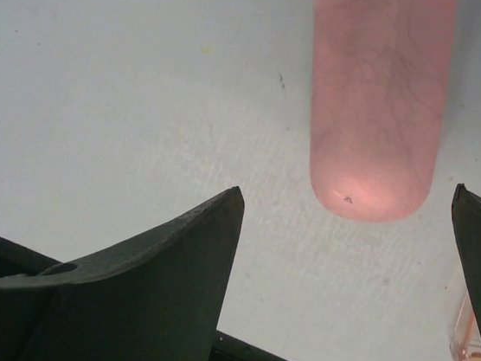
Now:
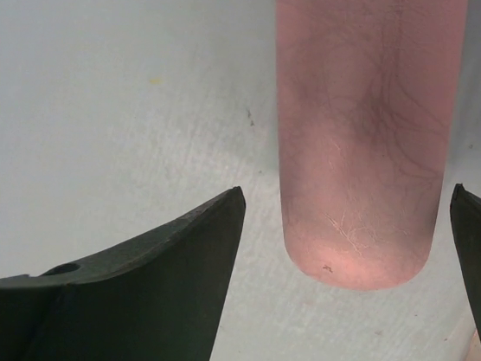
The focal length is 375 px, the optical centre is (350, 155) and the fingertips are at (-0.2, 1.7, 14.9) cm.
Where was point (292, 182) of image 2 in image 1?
[322, 122]
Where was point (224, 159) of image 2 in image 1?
[258, 117]
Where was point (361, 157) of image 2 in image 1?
[379, 97]
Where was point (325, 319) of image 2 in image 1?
[339, 267]
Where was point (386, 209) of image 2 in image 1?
[399, 141]
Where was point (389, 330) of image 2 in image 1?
[395, 278]
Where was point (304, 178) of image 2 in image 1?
[332, 118]
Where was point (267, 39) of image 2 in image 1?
[301, 16]
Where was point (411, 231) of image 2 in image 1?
[418, 160]
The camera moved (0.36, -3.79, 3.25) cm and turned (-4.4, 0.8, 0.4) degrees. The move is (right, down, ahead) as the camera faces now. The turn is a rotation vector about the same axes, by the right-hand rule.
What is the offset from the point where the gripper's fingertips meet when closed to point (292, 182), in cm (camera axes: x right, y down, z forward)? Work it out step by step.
In image 1: (322, 122)
Lens distortion: small
Corrected for the turn = (322, 122) rotated by (4.4, -0.8, -0.4) degrees = (316, 93)
Disparity in y = 93 − 182 = -89 px
Pixels from centre = 93 − 155 = -62 px
Depth = (focal length × move down − pixels from centre × move ahead) / disparity = (375 × (-3.79) − (-62) × 3.25) / (-89) = (-1421.25 − (-201.5)) / (-89) = -1219.75 / (-89) = 13.7 cm
Right of the camera = (x − centre x) × depth / focal length = (292 − 350) × 13.7 / 375 = -2.1 cm
Down from the camera = (y − centre y) × depth / focal length = (182 − 155) × 13.7 / 375 = 1.0 cm
Offset = (right, down, depth) − fingertips = (-2.1, 1.0, 13.7) − (-0.2, 1.7, 14.9) = (-1.9, -0.7, -1.2) cm
Between the fingers? maybe
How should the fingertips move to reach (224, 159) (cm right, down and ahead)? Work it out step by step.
In image 1: (258, 117)
Lens distortion: small
Corrected for the turn = (258, 117) rotated by (4.4, -0.8, -0.4) degrees = (251, 88)
Disparity in y = 88 − 159 = -71 px
Pixels from centre = 88 − 155 = -67 px
Depth = (focal length × move down − pixels from centre × move ahead) / disparity = (375 × (-3.79) − (-67) × 3.25) / (-71) = (-1421.25 − (-217.75)) / (-71) = -1203.5 / (-71) = 17.0 cm
Right of the camera = (x − centre x) × depth / focal length = (224 − 350) × 17.0 / 375 = -5.7 cm
Down from the camera = (y − centre y) × depth / focal length = (159 − 155) × 17.0 / 375 = 0.2 cm
Offset = (right, down, depth) − fingertips = (-5.7, 0.2, 17.0) − (-0.2, 1.7, 14.9) = (-5.5, -1.5, 2.1) cm
Between the fingers? no
